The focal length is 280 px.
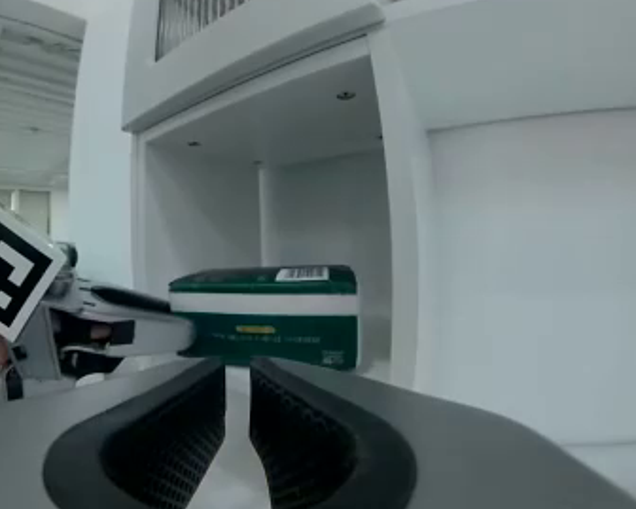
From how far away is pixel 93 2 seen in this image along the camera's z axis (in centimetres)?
88.3

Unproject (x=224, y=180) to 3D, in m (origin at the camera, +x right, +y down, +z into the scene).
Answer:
(-0.135, -0.108, 0.392)

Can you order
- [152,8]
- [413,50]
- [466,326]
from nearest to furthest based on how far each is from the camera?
[413,50]
[152,8]
[466,326]

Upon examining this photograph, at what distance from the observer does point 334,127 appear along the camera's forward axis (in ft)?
0.95

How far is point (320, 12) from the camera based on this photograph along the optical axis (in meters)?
0.15

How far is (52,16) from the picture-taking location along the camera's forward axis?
2.511ft

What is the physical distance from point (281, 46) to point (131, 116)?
20.2 centimetres

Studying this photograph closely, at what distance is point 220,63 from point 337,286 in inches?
7.87

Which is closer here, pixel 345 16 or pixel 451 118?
pixel 345 16

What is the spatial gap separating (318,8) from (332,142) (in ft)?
0.66

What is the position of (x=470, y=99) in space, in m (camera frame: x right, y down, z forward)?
(0.162, -0.150, 0.260)

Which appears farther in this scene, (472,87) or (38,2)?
(38,2)

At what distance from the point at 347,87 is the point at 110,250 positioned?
38.85 inches

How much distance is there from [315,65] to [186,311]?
0.22 meters

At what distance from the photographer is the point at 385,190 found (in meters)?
0.40

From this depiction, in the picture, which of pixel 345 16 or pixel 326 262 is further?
pixel 326 262

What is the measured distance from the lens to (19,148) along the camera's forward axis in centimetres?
243.0

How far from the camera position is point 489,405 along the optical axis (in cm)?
35.9

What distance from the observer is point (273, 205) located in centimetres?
48.0

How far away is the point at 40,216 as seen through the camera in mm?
4319

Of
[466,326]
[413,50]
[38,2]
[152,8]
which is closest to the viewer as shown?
[413,50]

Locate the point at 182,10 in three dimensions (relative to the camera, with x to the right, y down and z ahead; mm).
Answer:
(-131, -257, 212)

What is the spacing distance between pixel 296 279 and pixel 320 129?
0.17 meters
